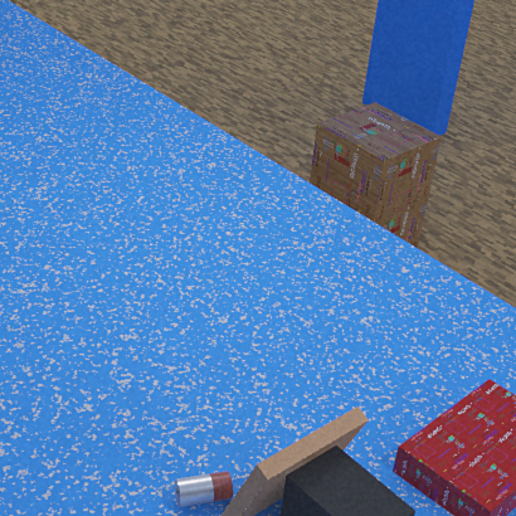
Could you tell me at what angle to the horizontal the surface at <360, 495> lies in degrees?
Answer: 0°.
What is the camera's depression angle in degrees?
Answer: 34°.
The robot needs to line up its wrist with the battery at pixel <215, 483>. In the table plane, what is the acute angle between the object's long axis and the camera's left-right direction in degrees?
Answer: 16°.
